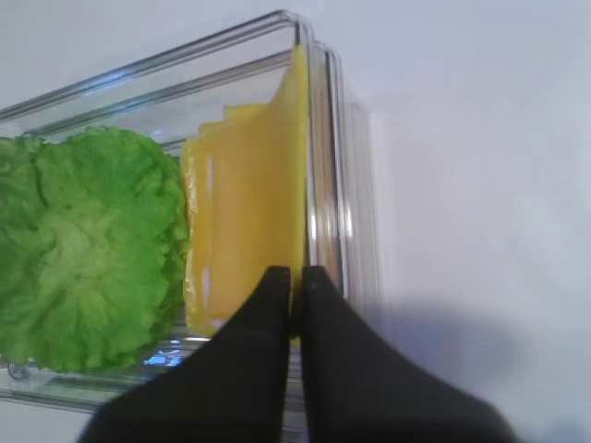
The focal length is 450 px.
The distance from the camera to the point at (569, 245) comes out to 16 centimeters.
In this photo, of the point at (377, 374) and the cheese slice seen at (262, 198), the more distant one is the cheese slice seen at (262, 198).
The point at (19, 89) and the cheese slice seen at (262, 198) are 27 centimeters apart.
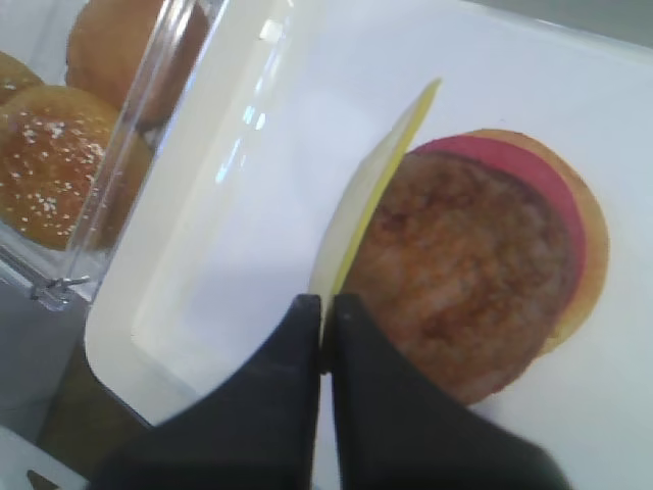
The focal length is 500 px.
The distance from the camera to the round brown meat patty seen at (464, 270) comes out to 18 centimeters.
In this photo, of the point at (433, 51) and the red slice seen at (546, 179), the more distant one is the point at (433, 51).
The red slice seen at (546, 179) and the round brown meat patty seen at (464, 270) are 4 centimeters apart.
